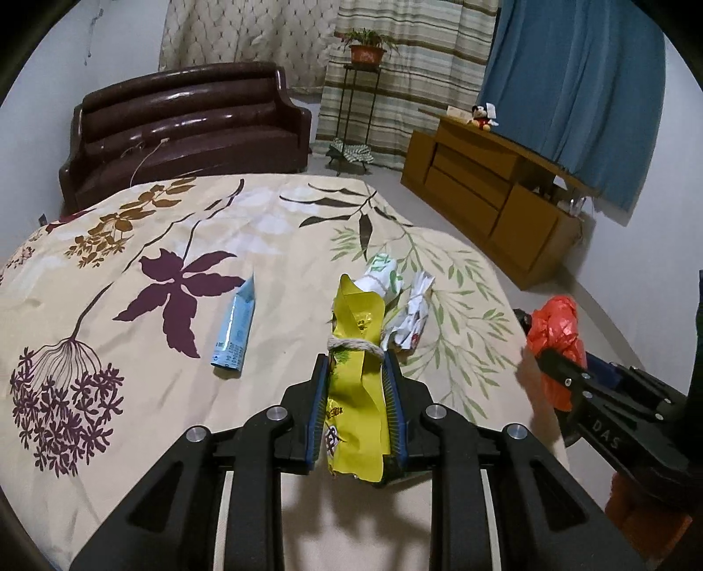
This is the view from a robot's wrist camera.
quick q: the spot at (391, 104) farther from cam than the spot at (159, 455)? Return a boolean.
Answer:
true
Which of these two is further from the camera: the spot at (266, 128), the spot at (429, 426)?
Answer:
Probably the spot at (266, 128).
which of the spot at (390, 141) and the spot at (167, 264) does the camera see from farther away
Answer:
I'd go with the spot at (390, 141).
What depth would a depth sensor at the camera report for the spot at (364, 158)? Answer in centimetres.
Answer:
The spot at (364, 158) sits about 205 cm away.
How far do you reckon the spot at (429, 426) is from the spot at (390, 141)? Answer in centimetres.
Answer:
Just about 253 cm.
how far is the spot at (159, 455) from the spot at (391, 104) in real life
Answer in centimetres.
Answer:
~257 cm
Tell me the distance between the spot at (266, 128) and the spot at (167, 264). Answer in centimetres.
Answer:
Somewhere around 213 cm.
